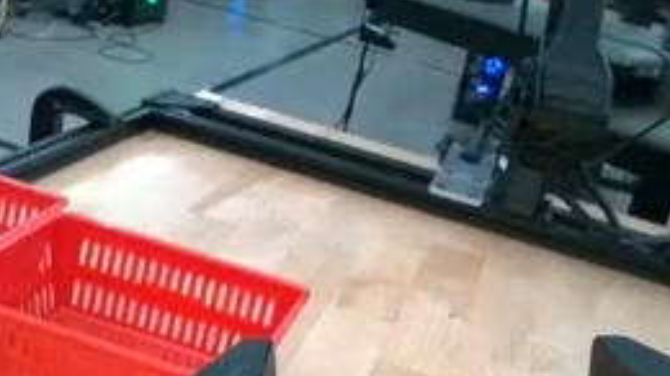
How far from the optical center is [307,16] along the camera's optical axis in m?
5.288

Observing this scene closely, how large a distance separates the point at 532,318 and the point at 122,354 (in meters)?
0.351

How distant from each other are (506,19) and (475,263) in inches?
23.39

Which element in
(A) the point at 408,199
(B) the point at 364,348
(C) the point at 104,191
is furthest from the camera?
(A) the point at 408,199

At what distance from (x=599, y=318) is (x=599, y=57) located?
22.5cm

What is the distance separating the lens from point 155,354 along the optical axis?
0.459m

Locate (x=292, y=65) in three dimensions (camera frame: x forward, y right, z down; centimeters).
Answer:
(428.5, -21.4, -62.0)

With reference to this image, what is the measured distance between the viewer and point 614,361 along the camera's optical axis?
9.7 cm

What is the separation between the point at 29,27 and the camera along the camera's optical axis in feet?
14.374

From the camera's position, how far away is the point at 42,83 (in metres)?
3.582

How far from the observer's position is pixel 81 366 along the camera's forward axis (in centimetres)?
36.8

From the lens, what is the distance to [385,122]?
3.400m

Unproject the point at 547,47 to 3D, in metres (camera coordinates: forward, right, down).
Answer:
(0.715, 0.182, -0.120)

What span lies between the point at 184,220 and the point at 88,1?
4257 millimetres

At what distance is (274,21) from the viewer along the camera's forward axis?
16.892ft

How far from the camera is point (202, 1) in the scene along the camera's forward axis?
5389 millimetres

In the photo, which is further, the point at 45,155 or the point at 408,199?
the point at 408,199

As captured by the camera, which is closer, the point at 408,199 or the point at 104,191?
the point at 104,191

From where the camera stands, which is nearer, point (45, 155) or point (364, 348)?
point (364, 348)

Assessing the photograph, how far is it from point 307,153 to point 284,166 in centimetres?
3.1

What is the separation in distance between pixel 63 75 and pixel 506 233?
3.338 m

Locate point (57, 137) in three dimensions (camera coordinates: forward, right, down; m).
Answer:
(0.713, -0.234, -0.042)

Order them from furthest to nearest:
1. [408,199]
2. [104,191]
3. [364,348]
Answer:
[408,199] > [104,191] > [364,348]
